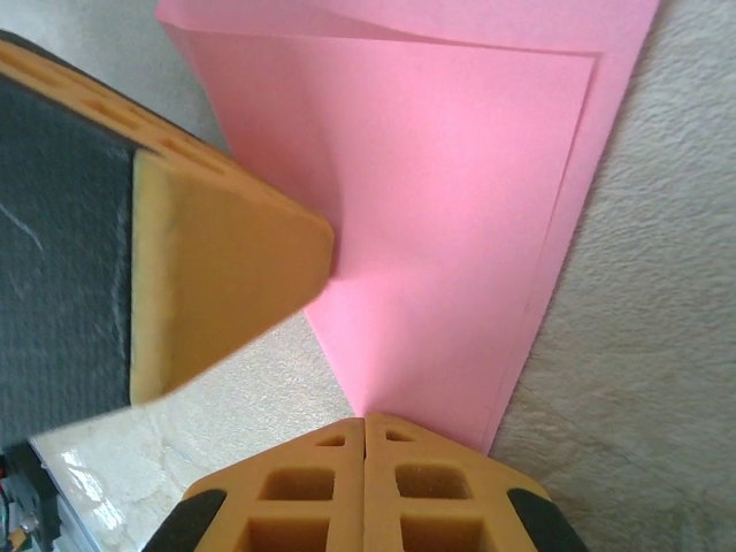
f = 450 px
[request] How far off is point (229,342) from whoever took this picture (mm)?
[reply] approximately 71 mm
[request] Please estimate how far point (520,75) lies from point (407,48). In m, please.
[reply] approximately 0.019 m
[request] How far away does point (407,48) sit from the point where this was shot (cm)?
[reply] approximately 7.1 cm
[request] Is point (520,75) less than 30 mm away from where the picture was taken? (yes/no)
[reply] no
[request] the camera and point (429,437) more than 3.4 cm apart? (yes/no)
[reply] yes
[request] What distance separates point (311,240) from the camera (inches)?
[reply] approximately 3.2 in
